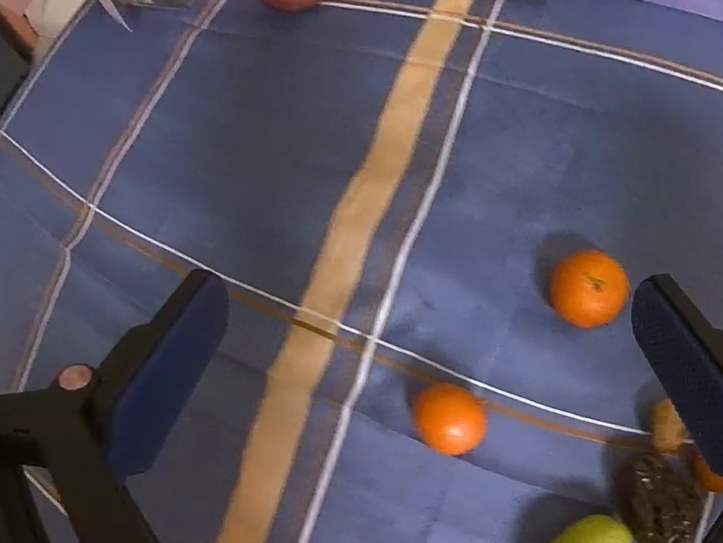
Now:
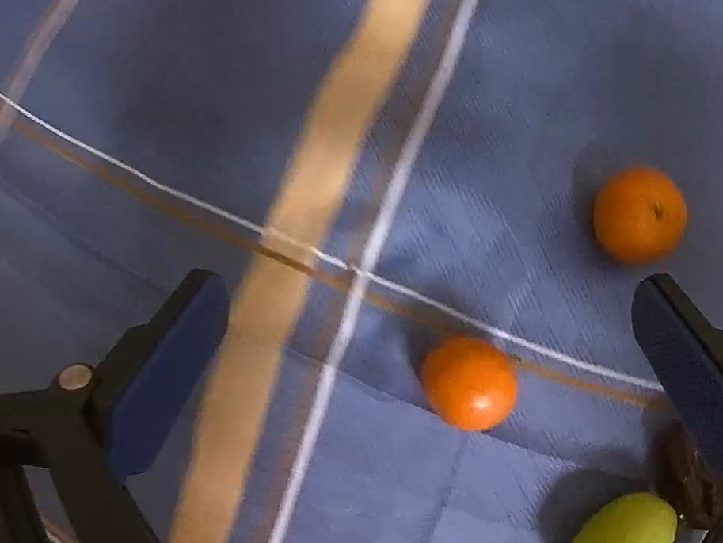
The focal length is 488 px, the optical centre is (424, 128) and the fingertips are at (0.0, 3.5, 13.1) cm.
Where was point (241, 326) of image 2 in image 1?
[280, 378]
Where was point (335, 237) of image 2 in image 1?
[351, 312]
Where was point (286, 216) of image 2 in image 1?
[314, 297]
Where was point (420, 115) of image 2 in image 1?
[416, 217]
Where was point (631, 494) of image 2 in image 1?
[591, 516]
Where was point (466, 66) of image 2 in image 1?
[452, 176]
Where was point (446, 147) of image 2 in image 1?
[434, 241]
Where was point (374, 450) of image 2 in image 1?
[379, 473]
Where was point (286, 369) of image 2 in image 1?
[313, 409]
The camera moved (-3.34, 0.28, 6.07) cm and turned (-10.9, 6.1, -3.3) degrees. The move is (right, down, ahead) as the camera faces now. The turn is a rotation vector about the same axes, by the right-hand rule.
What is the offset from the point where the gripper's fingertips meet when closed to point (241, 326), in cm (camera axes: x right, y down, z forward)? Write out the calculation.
Same point in image 1: (280, 378)
Lens distortion: too large to triangulate
Estimated depth ≈ 17.6 cm
Right of the camera ≈ -7.4 cm
Down from the camera ≈ 8.0 cm
From the fingertips = (right, down, depth) - fingertips = (-7.4, 8.0, 17.6) - (0.0, 3.5, 13.1) = (-7.4, 4.5, 4.5) cm
If I closed now, would that point be between the fingertips? no
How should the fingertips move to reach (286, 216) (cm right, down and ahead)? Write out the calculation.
Same point in image 1: (314, 297)
Lens distortion: too large to triangulate
Estimated depth ≈ 19.2 cm
Right of the camera ≈ -5.7 cm
Down from the camera ≈ 3.6 cm
From the fingertips = (right, down, depth) - fingertips = (-5.7, 3.6, 19.2) - (0.0, 3.5, 13.1) = (-5.7, 0.1, 6.1) cm
If I closed now, would that point be between the fingertips? no
